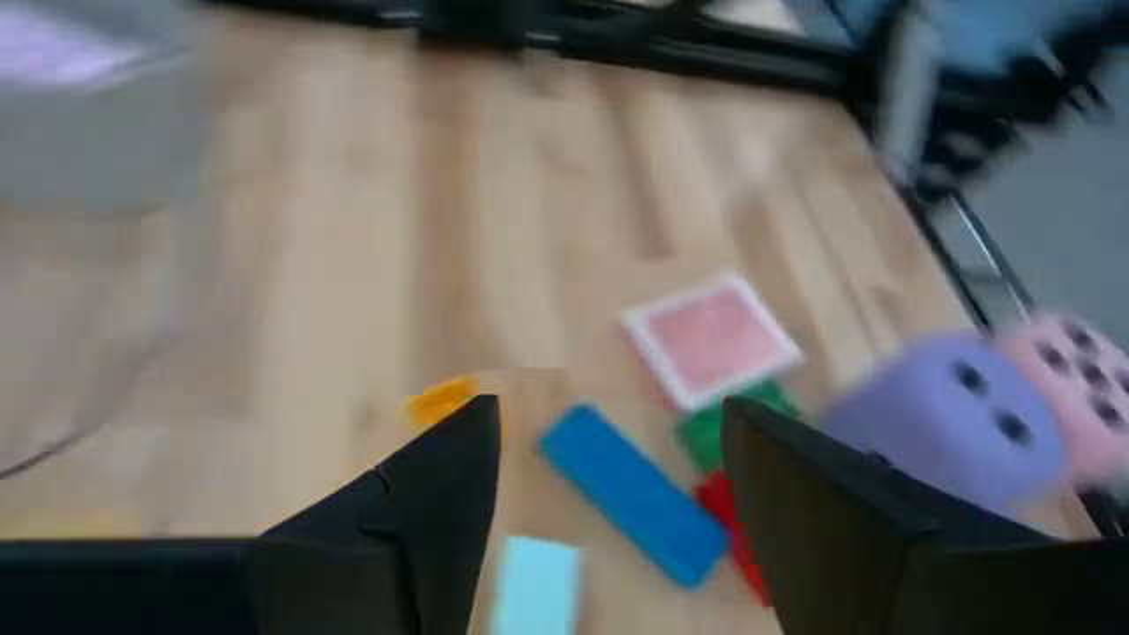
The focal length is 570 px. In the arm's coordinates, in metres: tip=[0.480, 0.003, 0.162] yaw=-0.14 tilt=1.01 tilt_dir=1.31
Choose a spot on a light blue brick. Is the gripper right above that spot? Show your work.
Light blue brick: at (533, 582)
Where the gripper would land: (523, 597)
Gap right in the picture ≈ 0.004 m
Gap up in the picture ≈ 0.006 m
Picture right, in the arm's axes = (cos(yaw), sin(yaw)) = (cos(-0.14), sin(-0.14)) = (0.990, -0.140)
Picture up, in the arm's axes = (-sin(yaw), cos(yaw)) = (0.140, 0.990)
Move = gap right × picture right + gap up × picture up = 0.004 × (0.990, -0.140) + 0.006 × (0.140, 0.990) = (0.005, 0.005) m
New position = tip + move = (0.480, 0.003) + (0.005, 0.005) = (0.485, 0.008) m
Distance to move = √(0.005² + 0.005²) = 0.007 m
Lined up (within 0.02 m)? 0.007 < 0.02, so yes
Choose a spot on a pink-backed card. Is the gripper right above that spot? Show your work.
Pink-backed card: at (710, 336)
Where the gripper would land: (523, 597)
Gap right in the picture ≈ 0.100 m
Gap up in the picture ≈ 0.141 m
Picture right, in the arm's axes = (cos(yaw), sin(yaw)) = (cos(-0.14), sin(-0.14)) = (0.990, -0.140)
Picture up, in the arm's axes = (-sin(yaw), cos(yaw)) = (0.140, 0.990)
Move = gap right × picture right + gap up × picture up = 0.100 × (0.990, -0.140) + 0.141 × (0.140, 0.990) = (0.119, 0.126) m
New position = tip + move = (0.480, 0.003) + (0.119, 0.126) = (0.599, 0.129) m
Distance to move = √(0.119² + 0.126²) = 0.173 m
Lined up (within 0.02 m)? 0.173 ≥ 0.02, so no
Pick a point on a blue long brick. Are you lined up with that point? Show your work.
Blue long brick: at (634, 494)
Where the gripper would land: (523, 597)
Gap right in the picture ≈ 0.052 m
Gap up in the picture ≈ 0.049 m
Picture right, in the arm's axes = (cos(yaw), sin(yaw)) = (cos(-0.14), sin(-0.14)) = (0.990, -0.140)
Picture up, in the arm's axes = (-sin(yaw), cos(yaw)) = (0.140, 0.990)
Move = gap right × picture right + gap up × picture up = 0.052 × (0.990, -0.140) + 0.049 × (0.140, 0.990) = (0.058, 0.041) m
New position = tip + move = (0.480, 0.003) + (0.058, 0.041) = (0.538, 0.044) m
Distance to move = √(0.058² + 0.041²) = 0.071 m
Lined up (within 0.02 m)? 0.071 ≥ 0.02, so no
